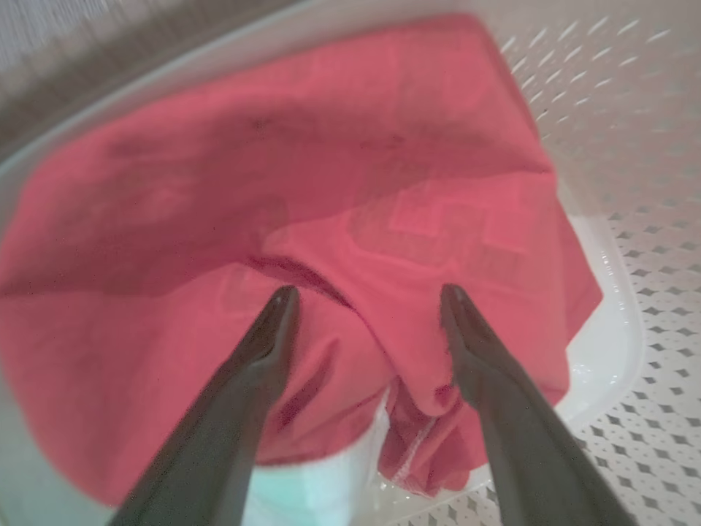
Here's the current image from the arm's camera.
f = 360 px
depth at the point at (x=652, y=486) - 162 millimeters
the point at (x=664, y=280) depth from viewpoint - 164 millimeters
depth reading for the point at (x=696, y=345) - 158 millimeters
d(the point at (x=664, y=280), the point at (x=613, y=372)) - 73 millimeters
